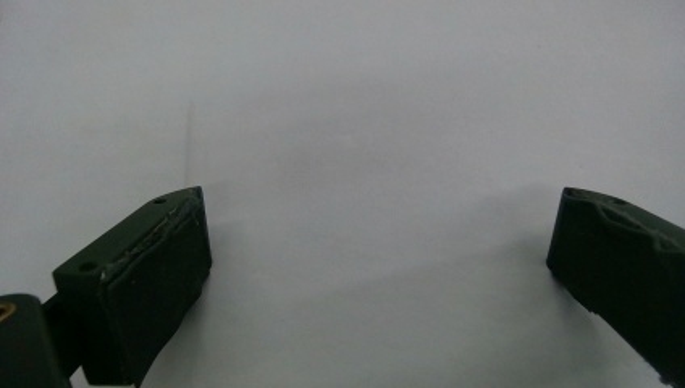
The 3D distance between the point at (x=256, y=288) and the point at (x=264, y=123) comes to 62 mm.
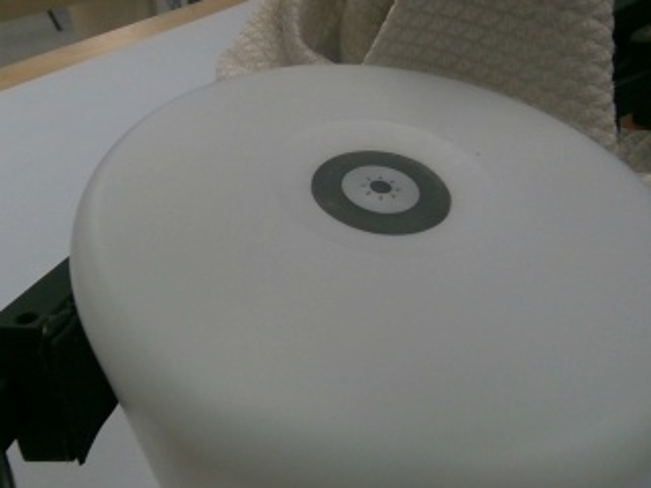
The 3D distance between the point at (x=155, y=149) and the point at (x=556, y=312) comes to 65 mm.
